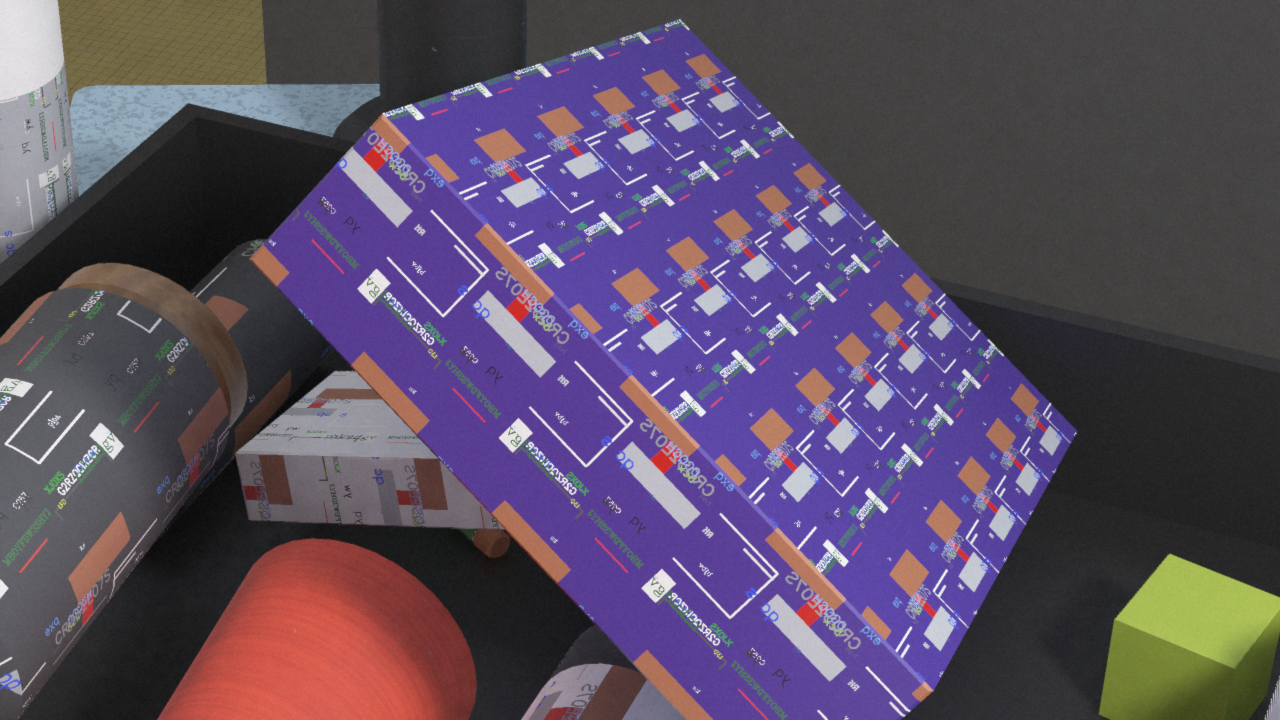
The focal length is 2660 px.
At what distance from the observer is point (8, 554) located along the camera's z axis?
76.0cm

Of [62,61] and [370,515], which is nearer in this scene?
[370,515]

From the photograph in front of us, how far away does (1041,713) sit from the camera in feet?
2.833

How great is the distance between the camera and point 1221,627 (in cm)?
83.8

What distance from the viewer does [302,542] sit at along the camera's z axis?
2.631 feet

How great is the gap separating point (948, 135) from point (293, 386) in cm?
53.6

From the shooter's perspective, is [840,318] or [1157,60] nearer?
[840,318]

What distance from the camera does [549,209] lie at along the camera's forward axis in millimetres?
707

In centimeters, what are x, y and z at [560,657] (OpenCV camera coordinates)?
(-2.6, 9.8, 88.0)

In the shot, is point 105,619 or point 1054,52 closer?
point 105,619

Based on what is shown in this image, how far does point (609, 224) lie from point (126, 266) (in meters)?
0.194

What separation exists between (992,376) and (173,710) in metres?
0.302

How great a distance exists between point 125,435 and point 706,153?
0.201m

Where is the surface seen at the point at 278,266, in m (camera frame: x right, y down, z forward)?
(-0.093, -0.024, 0.686)

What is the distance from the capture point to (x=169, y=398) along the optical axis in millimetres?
820

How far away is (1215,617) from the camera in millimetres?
842

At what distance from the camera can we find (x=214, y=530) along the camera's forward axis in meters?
0.931

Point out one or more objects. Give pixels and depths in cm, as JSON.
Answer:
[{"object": "cube", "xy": [1191, 648], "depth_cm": 82.9}, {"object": "box", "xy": [681, 375], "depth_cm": 69.0}]
